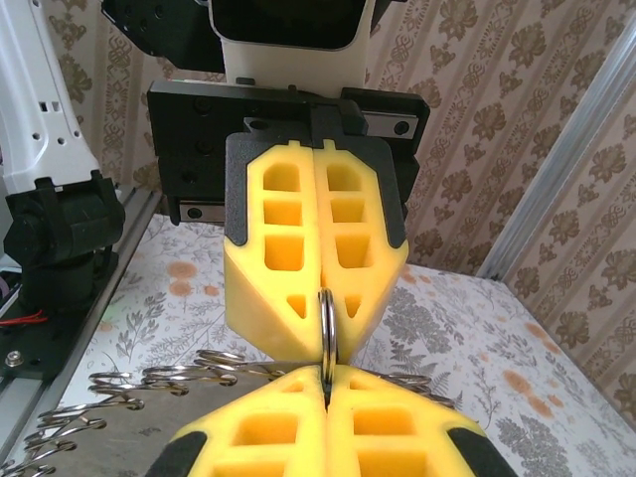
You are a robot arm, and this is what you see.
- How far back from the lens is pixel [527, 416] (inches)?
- Estimated at 19.4 in.
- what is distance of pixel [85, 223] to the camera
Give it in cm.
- The depth is 35.0 cm.
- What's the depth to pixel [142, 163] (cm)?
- Its depth is about 67.3 cm.
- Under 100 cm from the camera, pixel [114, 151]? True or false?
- true
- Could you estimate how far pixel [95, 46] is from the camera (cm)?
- 57.3 cm or so.
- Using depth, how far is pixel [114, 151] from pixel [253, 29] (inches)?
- My estimate is 25.0 in.
